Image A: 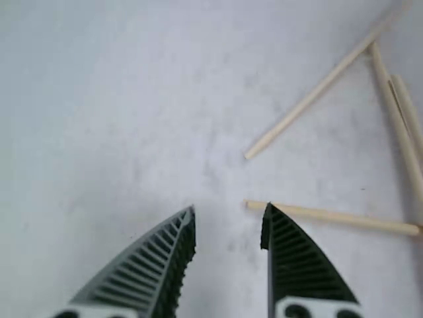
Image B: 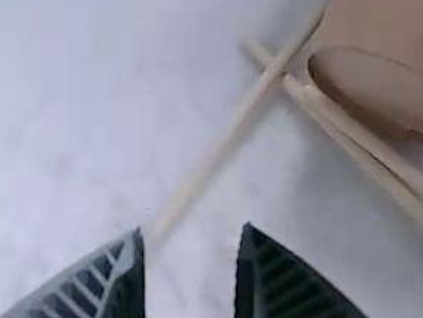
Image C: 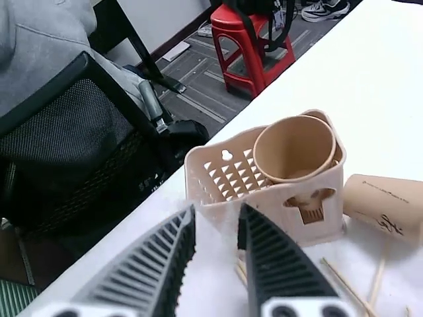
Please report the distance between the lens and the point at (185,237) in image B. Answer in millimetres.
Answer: ~204mm.
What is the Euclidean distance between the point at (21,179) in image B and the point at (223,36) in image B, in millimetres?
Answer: ~84mm.
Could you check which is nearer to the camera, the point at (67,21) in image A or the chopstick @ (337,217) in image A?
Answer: The chopstick @ (337,217) in image A.
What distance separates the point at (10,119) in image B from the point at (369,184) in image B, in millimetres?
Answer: ~124mm.
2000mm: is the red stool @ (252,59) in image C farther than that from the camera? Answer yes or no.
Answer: No.
